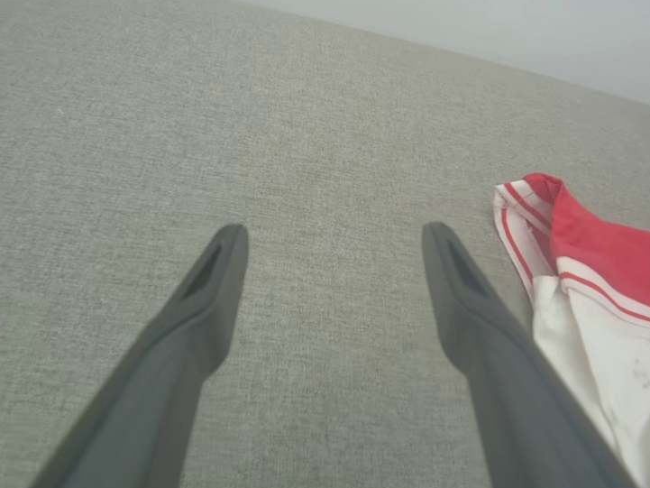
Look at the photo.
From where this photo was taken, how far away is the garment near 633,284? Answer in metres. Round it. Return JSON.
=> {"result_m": 0.25}
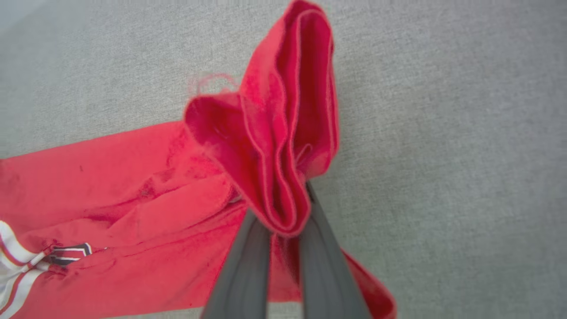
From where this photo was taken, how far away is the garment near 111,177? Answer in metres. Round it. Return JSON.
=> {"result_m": 0.17}
